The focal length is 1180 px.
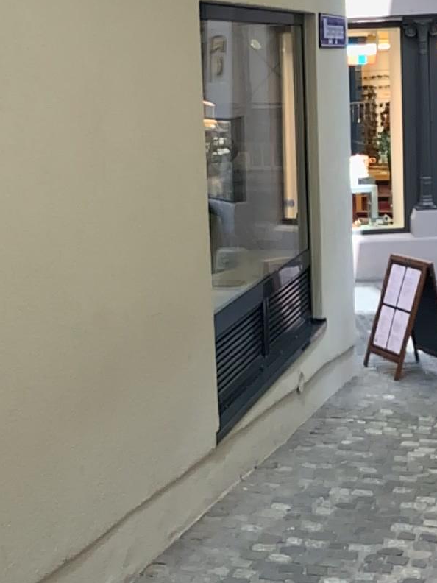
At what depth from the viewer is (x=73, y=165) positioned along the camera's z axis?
3733 millimetres

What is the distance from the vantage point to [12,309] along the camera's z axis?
134 inches

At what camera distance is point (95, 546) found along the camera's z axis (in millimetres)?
4062

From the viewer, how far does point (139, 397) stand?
4.41 metres

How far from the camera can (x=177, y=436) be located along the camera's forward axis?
482 cm

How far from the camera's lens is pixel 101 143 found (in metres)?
3.94

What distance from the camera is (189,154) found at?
4747mm

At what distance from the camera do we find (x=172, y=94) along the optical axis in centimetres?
460
